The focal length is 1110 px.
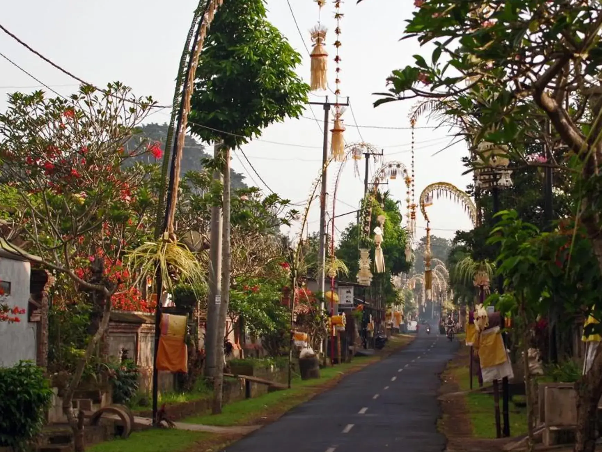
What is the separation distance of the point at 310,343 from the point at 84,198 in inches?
1567

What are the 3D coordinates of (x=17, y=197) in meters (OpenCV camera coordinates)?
(-6.96, -0.72, 27.99)

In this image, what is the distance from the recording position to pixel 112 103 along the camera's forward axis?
2291cm

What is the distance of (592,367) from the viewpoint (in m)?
11.2

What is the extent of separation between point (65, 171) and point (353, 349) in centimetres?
5188

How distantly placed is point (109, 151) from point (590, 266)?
45.2ft

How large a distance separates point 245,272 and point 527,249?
110 ft

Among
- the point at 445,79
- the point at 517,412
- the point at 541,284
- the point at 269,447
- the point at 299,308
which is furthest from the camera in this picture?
the point at 299,308

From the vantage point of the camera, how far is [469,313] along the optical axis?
44143 millimetres

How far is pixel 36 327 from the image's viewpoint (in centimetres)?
2407

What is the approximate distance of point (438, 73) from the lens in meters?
10.00

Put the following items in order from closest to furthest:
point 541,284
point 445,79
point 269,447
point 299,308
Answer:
point 445,79
point 541,284
point 269,447
point 299,308

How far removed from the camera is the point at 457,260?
64550mm

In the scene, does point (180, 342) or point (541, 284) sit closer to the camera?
point (541, 284)

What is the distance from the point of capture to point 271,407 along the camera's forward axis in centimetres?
3293

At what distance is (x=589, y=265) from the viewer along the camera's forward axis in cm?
1173

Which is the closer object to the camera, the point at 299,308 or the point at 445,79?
the point at 445,79

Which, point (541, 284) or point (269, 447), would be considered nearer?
point (541, 284)

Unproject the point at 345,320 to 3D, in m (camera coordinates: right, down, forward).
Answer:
(2.88, 6.01, 71.22)

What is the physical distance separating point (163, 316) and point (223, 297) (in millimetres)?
5415

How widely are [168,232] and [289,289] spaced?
2798cm

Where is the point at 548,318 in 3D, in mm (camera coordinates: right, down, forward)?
(3030, 1134, 13460)

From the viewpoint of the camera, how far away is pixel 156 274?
24.1 meters
